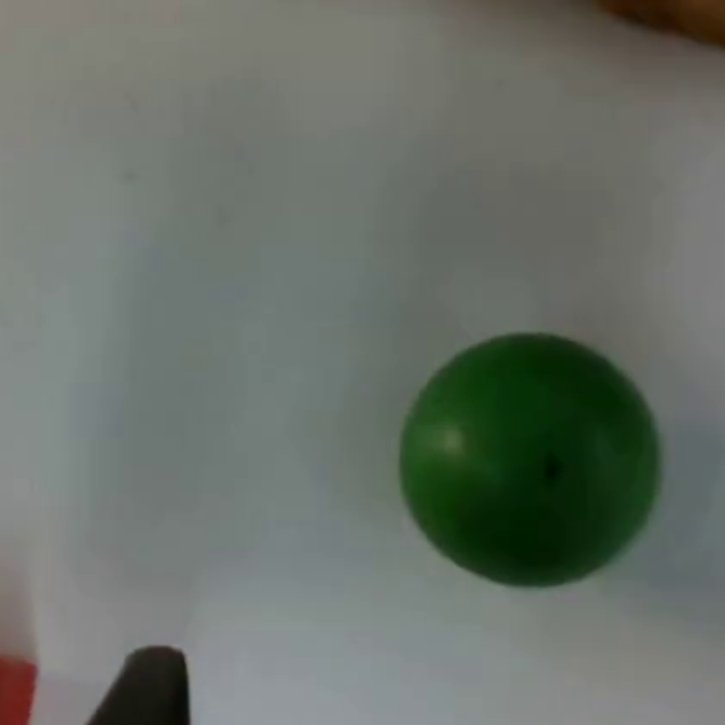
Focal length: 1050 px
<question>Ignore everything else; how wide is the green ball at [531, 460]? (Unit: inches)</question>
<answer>approx. 1.7in</answer>
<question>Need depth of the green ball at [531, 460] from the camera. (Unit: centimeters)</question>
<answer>approx. 17.7cm</answer>
